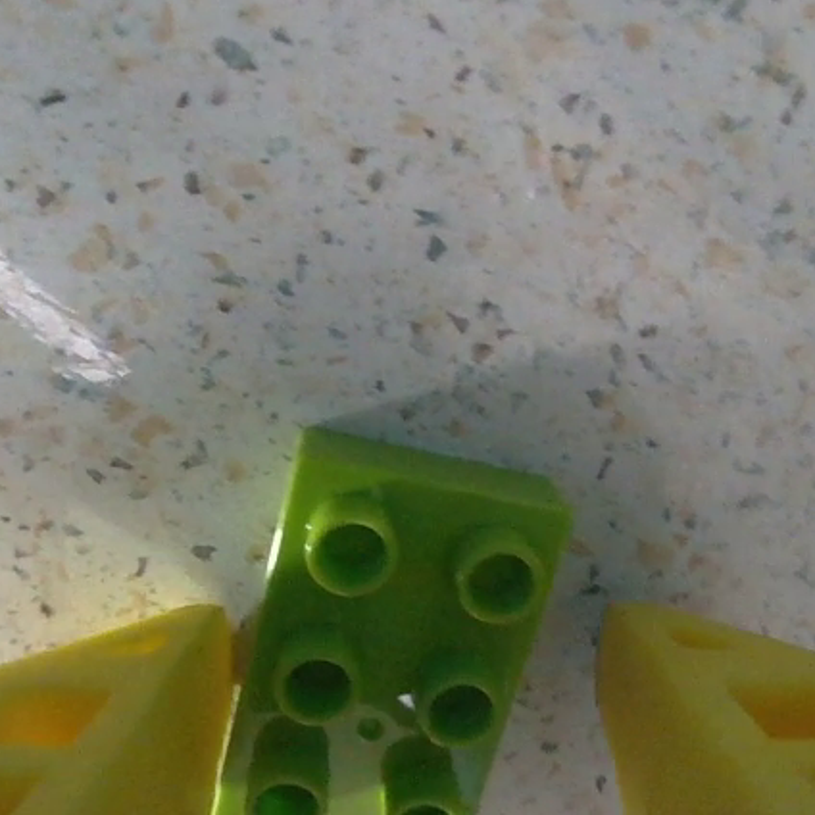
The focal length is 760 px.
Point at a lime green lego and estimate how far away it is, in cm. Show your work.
Location: (414, 560)
Opposite edges: (255, 618), (520, 677)
Span in pixels = √((520 − 255)² + (677 − 618)²) = 271 px
True span ≈ 3.2 cm
Depth = focal length × true span ÷ span in pixels = 760 × 3.2 ÷ 271 = 9.0 cm
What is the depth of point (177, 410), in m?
0.087
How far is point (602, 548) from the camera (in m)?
0.095
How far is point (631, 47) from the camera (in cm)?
8.1
